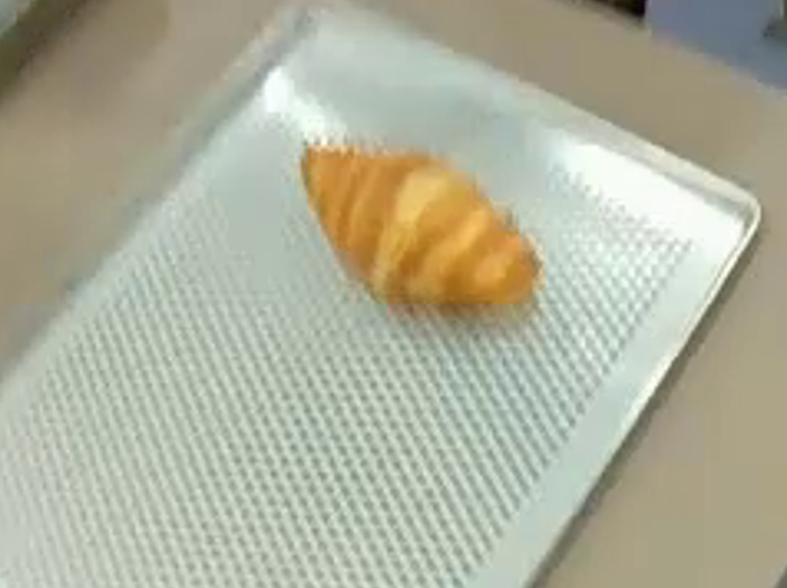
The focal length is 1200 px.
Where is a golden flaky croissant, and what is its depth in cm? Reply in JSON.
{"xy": [408, 222], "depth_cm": 58.4}
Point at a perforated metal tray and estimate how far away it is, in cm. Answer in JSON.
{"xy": [252, 470], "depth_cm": 58.2}
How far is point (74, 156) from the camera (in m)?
0.679
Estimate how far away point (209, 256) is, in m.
0.638
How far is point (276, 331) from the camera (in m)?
0.615
